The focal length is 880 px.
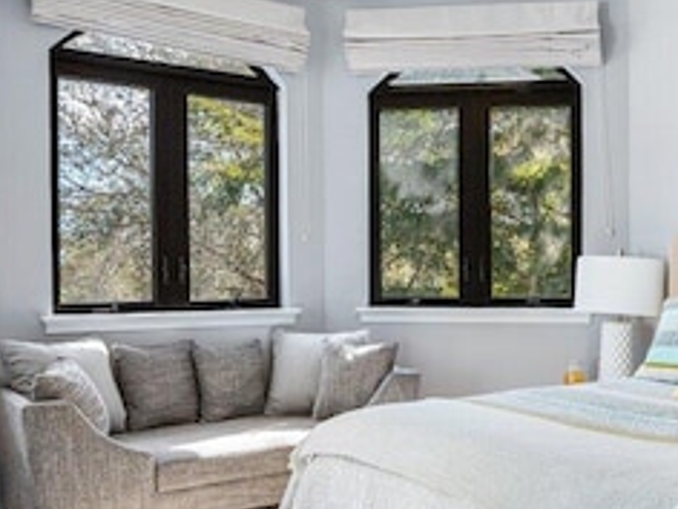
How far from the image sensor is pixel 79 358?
3793mm

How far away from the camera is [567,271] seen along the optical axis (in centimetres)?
454

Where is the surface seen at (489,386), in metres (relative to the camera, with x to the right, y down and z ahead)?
(0.80, 0.70, 4.55)

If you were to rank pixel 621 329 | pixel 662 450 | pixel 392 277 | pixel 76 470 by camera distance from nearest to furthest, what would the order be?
pixel 662 450 → pixel 76 470 → pixel 621 329 → pixel 392 277

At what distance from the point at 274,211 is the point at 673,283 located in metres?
2.12

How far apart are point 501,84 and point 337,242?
1.22 meters

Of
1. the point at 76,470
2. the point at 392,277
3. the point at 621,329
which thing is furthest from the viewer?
the point at 392,277

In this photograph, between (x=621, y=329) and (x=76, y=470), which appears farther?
(x=621, y=329)

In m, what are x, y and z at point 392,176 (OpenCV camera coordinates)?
(0.30, -0.42, 4.79)

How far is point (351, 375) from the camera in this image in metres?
4.10

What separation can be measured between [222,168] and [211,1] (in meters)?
0.84

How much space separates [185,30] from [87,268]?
1240 mm

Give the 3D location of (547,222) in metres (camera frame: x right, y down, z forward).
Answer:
(1.11, -0.16, 4.59)

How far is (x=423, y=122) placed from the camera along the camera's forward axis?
4.76 metres

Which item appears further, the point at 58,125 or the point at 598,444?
the point at 58,125

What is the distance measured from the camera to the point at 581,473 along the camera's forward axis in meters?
1.93

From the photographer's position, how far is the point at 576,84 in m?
4.53

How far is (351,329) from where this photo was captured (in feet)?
15.6

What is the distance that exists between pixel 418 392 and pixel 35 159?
79.1 inches

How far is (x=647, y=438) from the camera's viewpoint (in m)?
2.27

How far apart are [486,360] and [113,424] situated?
189 cm

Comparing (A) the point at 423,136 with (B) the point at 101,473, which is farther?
(A) the point at 423,136

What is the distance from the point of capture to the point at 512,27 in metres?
4.43
